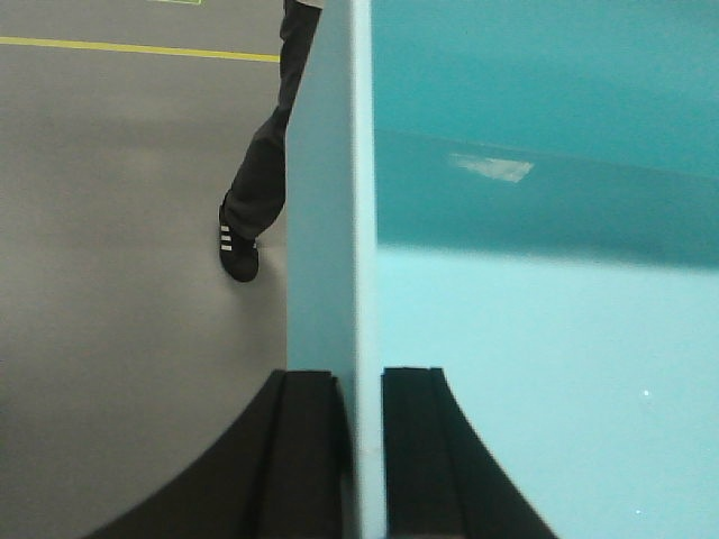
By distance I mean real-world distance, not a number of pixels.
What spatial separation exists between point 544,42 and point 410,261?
110 millimetres

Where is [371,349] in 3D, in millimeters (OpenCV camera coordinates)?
(5, 21, 109)

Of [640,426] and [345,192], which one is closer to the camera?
[345,192]

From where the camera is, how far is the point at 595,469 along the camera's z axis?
230 millimetres

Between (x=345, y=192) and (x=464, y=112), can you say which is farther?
(x=464, y=112)

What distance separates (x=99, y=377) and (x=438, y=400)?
1335 mm

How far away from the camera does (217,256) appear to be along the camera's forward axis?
152.0 centimetres

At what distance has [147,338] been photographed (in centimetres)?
135.3

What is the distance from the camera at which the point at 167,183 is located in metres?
1.621

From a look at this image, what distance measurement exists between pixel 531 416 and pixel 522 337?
0.106 feet

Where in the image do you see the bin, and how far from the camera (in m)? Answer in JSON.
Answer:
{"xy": [539, 372], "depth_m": 0.235}

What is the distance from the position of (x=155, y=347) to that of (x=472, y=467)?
1370mm

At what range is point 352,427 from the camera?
0.328ft

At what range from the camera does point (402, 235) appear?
0.810 feet

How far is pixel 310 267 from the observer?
0.181 meters

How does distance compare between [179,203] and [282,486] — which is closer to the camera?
[282,486]

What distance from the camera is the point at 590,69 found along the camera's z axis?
0.823 ft

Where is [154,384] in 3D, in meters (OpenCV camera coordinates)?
(-0.445, 0.325, 1.299)
